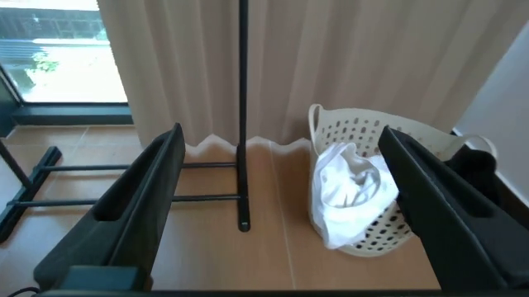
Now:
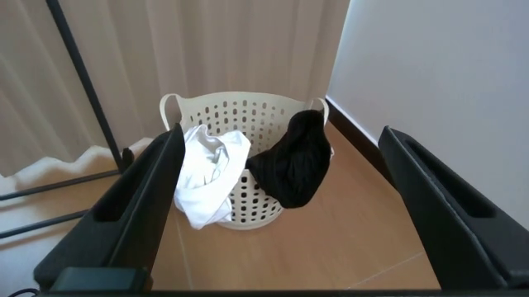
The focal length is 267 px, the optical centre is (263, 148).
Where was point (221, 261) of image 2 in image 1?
[326, 282]
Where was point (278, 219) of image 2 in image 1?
[389, 255]
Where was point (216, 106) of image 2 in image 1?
[347, 122]
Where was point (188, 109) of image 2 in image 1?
[324, 120]
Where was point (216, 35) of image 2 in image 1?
[359, 53]
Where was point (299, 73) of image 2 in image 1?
[429, 103]
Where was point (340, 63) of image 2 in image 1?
[482, 99]
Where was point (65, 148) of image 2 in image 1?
[195, 135]
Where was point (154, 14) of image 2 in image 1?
[309, 26]
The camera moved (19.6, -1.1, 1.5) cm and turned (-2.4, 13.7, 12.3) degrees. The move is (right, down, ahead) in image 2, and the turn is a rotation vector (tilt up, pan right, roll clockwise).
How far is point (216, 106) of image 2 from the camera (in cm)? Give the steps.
In image 1: (347, 122)
Lens distortion: small
With the camera's turn undone = (347, 122) rotated by (2.4, -13.7, -12.3) degrees = (273, 102)
Parallax in x = 273 - 216 = 57 px
Pixels from centre = 273 - 263 = 10 px
Depth = (focal length * move right - pixels from centre * move ahead) / parallax = (267 * 19.6 - 10 * 1.5) / 57 = (5233.2 - 15) / 57 = 5218.2 / 57 = 91.5 cm
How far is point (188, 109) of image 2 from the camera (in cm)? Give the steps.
In image 1: (324, 120)
Lens distortion: small
With the camera's turn undone = (324, 120) rotated by (2.4, -13.7, -12.3) degrees = (251, 104)
Parallax in x = 251 - 188 = 63 px
Pixels from centre = 251 - 263 = -12 px
Depth = (focal length * move right - pixels from centre * move ahead) / parallax = (267 * 19.6 - (-12) * 1.5) / 63 = (5233.2 - (-18)) / 63 = 5251.2 / 63 = 83.4 cm
